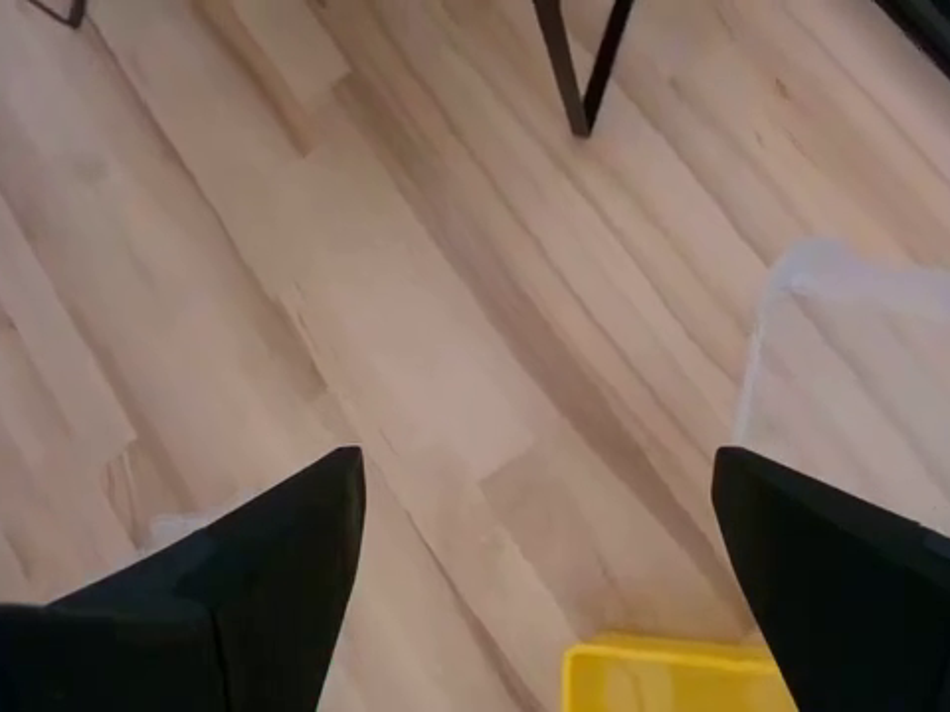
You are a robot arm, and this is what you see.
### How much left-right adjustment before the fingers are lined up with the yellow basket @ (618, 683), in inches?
Relative to the jaws, the side-to-side position of the yellow basket @ (618, 683) is 2.5 inches right.

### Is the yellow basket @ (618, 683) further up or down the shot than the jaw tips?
The yellow basket @ (618, 683) is further down in the shot.

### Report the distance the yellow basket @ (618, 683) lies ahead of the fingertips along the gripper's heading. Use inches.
Moving straight along its axis, the tool tip reaches the level of the yellow basket @ (618, 683) after 6.9 inches.

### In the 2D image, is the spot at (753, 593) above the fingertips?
No.

